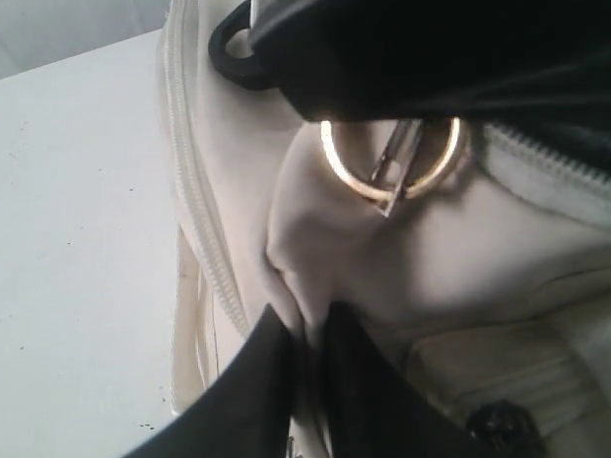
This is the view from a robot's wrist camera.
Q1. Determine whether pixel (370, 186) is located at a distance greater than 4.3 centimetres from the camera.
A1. yes

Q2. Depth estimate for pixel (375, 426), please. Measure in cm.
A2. 6.9 centimetres

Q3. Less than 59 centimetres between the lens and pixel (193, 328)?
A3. yes

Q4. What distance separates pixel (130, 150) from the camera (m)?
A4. 0.441 metres

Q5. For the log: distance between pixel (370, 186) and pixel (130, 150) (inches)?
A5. 15.2 inches

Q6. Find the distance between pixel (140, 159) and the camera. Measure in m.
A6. 0.430 metres

